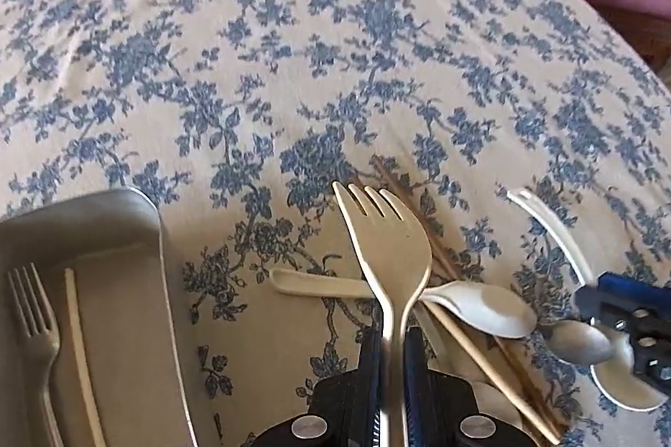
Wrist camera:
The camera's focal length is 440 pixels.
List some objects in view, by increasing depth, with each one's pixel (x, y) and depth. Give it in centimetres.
1. white spoon: [490, 401]; 22.2 cm
2. white spoon: [491, 309]; 23.2 cm
3. wooden chopstick: [445, 262]; 26.1 cm

